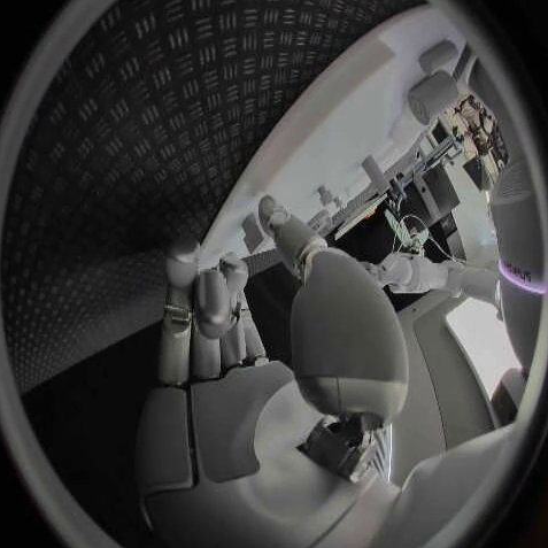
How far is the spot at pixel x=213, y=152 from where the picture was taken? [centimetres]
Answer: about 7.0 centimetres
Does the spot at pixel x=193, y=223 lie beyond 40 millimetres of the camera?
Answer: yes
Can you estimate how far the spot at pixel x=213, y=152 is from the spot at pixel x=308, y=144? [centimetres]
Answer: about 5.4 centimetres
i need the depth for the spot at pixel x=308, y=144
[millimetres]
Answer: about 77 millimetres
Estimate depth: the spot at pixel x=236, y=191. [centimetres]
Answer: about 9.6 centimetres
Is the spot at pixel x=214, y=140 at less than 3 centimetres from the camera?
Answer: no
